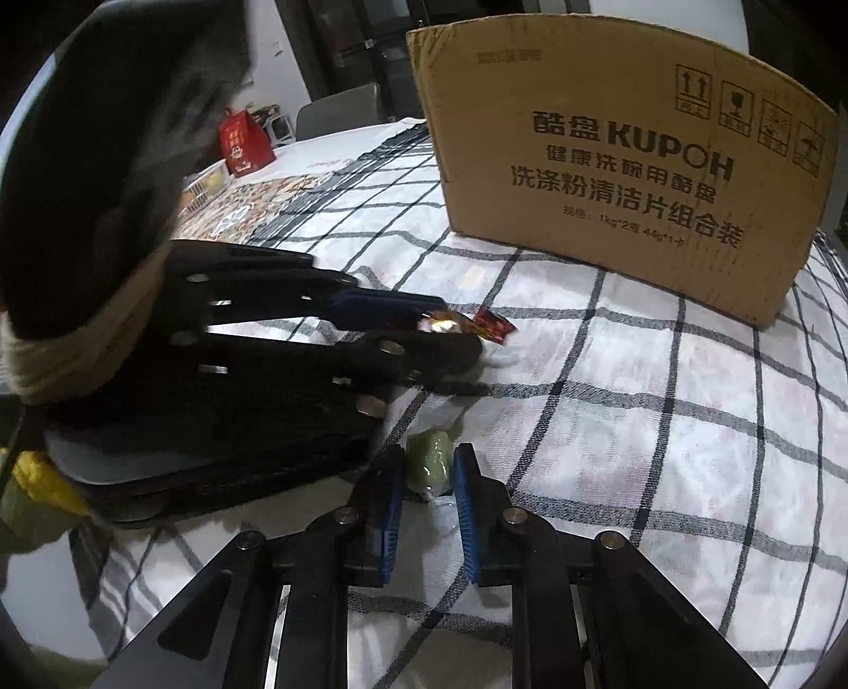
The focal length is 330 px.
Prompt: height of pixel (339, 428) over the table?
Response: Approx. 0.066 m.

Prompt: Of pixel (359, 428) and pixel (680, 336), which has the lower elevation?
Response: Pixel (680, 336).

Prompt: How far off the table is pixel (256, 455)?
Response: Approx. 0.079 m.

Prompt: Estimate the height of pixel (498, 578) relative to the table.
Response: Approx. 0.043 m.

